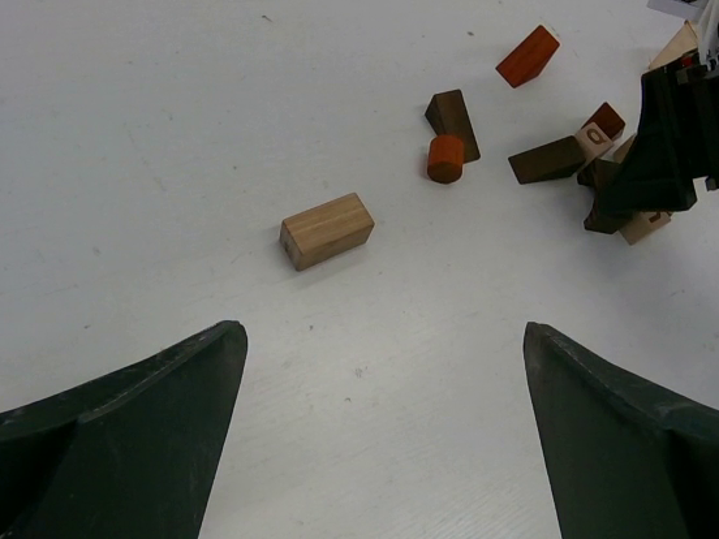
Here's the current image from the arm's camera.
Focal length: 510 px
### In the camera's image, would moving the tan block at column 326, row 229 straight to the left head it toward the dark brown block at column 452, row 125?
no

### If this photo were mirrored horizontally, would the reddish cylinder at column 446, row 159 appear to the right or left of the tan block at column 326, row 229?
left

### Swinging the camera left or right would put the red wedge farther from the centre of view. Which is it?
left

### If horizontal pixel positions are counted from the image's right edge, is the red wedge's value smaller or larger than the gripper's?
smaller

